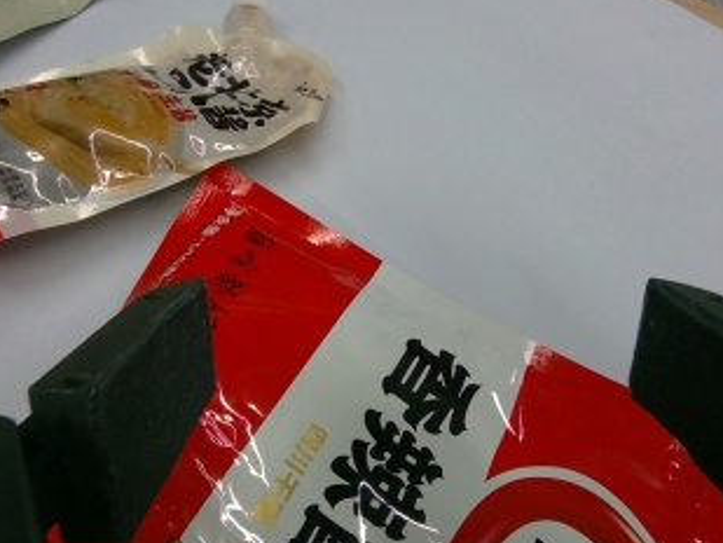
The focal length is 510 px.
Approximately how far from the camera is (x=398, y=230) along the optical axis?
0.618 ft

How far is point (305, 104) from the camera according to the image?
196 mm

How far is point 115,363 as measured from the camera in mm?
66

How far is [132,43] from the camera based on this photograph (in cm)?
23.1

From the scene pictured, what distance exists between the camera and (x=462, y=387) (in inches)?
5.84

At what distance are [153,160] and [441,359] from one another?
11.2cm

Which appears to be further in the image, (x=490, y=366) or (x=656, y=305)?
(x=490, y=366)

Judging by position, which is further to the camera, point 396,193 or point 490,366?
point 396,193

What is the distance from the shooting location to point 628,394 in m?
0.158

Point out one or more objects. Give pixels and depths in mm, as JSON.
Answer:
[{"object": "red packet", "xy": [375, 434], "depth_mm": 135}]

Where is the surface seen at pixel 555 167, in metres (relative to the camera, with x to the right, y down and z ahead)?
(0.086, -0.046, 0.222)

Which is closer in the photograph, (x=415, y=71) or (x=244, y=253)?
(x=244, y=253)

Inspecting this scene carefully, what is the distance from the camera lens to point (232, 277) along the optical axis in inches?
5.68

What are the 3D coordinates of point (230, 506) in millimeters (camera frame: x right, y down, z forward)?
(-29, 53, 115)

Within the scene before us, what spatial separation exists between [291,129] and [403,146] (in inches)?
2.07

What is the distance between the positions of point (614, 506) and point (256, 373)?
103 mm

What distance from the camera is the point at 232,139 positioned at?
0.603 ft
